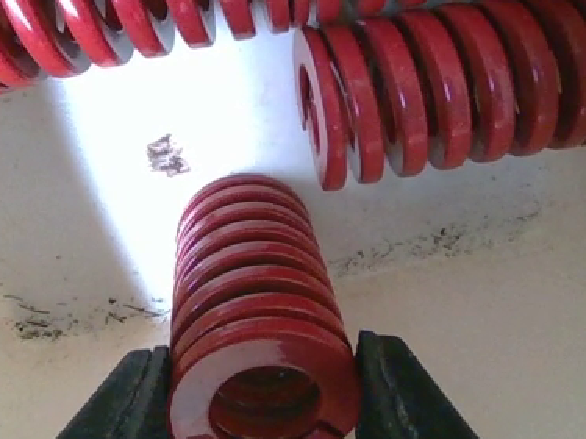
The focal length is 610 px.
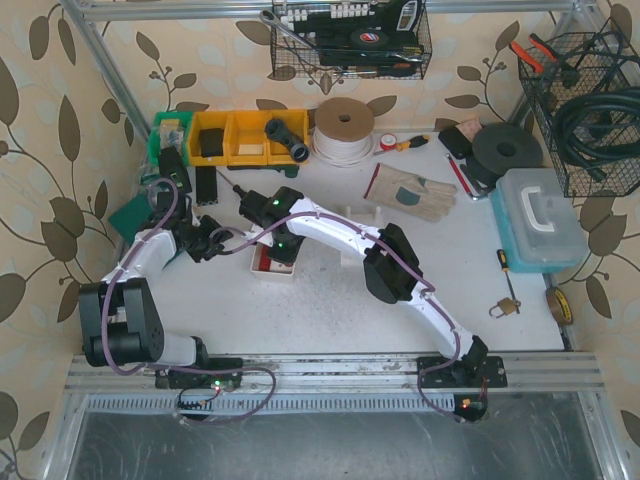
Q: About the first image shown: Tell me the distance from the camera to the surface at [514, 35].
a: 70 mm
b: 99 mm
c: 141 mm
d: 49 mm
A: b
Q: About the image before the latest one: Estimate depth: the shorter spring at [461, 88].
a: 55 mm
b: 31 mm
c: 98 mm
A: c
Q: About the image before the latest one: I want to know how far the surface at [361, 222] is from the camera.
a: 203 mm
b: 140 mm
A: b
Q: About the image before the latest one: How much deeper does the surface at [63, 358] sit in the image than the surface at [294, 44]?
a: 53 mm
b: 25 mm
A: b
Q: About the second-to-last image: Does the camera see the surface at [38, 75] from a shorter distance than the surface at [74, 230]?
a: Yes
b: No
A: a
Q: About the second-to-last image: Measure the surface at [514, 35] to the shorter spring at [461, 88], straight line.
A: 13 mm
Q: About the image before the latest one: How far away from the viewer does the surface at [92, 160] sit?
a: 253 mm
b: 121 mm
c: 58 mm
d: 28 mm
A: b
